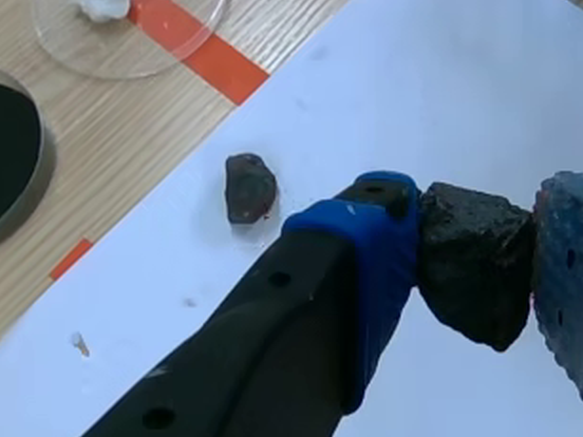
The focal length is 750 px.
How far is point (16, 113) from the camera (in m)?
0.313
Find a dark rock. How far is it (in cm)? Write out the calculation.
Location: (475, 238)
Endpoints: (467, 336), (480, 194)
Size in the image = sqrt((480 - 467)^2 + (336 - 194)^2) = 143 px
True size: about 2.8 cm
Depth = focal length * true size / size in the image = 750 * 2.8 / 143 = 14.7 cm
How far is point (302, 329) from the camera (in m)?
0.100
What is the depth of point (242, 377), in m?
0.084
